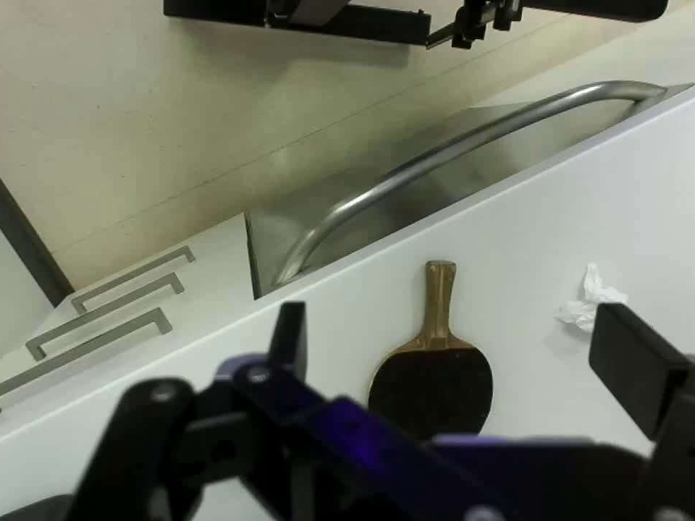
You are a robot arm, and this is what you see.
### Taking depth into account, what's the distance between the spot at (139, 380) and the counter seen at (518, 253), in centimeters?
41.0 centimetres

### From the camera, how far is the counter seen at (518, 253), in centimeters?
54.7 centimetres

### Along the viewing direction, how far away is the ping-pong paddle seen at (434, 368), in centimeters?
58.3 centimetres

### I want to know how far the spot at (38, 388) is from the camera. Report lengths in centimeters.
61.1 centimetres

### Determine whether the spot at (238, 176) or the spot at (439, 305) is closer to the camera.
the spot at (439, 305)

